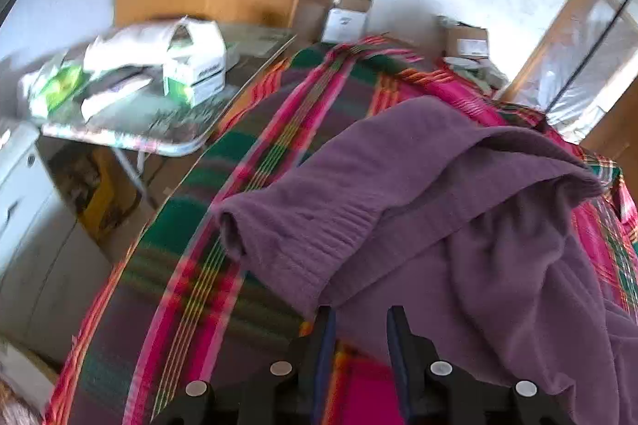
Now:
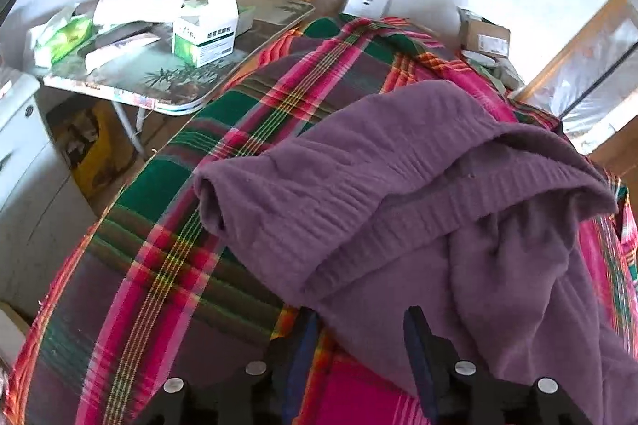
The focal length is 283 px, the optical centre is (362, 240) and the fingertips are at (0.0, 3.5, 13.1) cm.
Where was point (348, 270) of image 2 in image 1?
[358, 279]
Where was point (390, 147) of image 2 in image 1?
[383, 166]
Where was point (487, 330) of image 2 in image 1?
[490, 322]
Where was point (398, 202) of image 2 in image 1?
[396, 214]
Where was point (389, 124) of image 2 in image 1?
[381, 145]
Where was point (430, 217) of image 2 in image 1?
[427, 225]
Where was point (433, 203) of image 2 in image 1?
[428, 211]
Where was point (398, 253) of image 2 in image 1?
[401, 260]
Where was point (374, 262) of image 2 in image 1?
[380, 271]
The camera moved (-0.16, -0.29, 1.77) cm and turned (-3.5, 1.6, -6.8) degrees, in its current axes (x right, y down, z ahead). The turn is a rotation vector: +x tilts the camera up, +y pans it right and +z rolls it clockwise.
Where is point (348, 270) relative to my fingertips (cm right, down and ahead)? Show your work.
Same point in image 1: (358, 279)
Lens distortion: too large to triangulate
Depth ≈ 13.1 cm
Right of the camera = (x - centre x) × depth / focal length = (348 - 362) × 13.1 / 283 = -0.6 cm
Down from the camera = (y - centre y) × depth / focal length = (270 - 240) × 13.1 / 283 = 1.4 cm
From the fingertips = (right, down, depth) - fingertips = (-0.6, 1.4, 13.1) - (0.0, 3.5, 13.1) = (-0.6, -2.1, 0.0) cm
If I closed now, would that point be between the fingertips? no
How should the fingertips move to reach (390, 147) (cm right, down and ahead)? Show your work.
Same point in image 1: (383, 166)
Lens distortion: small
Without the rotation = (383, 166) rotated by (3.5, -1.6, 6.8) degrees = (385, 150)
Shift in x = 385 - 390 = -5 px, too small to triangulate
Depth ≈ 14.7 cm
Right of the camera ≈ 1.5 cm
Down from the camera ≈ -5.0 cm
From the fingertips = (right, down, depth) - fingertips = (1.5, -5.0, 14.7) - (0.0, 3.5, 13.1) = (1.5, -8.5, 1.6) cm
If I closed now, would that point be between the fingertips? no
